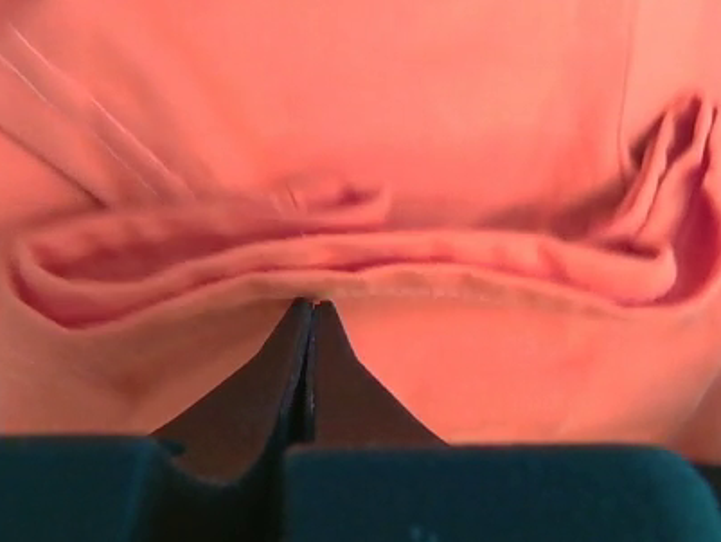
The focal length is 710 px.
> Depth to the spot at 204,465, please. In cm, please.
6.9 cm.
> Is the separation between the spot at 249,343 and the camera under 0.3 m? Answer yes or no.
Yes.
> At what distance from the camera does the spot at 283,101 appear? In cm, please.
15.8 cm.
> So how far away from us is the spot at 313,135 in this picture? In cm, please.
16.4 cm.
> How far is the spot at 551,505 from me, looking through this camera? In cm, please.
3.2 cm.
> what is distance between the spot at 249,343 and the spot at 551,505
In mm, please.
134 mm.
